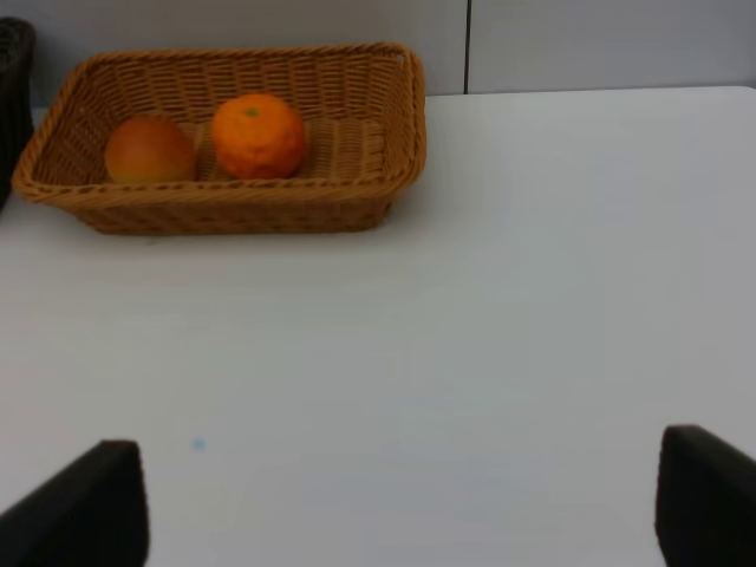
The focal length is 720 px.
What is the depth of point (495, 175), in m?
0.60
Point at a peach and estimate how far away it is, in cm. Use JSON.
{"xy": [148, 150], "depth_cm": 55.1}
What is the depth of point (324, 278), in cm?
52.9
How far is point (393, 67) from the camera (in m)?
0.63
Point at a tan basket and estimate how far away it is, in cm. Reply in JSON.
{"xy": [358, 95], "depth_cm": 65.1}
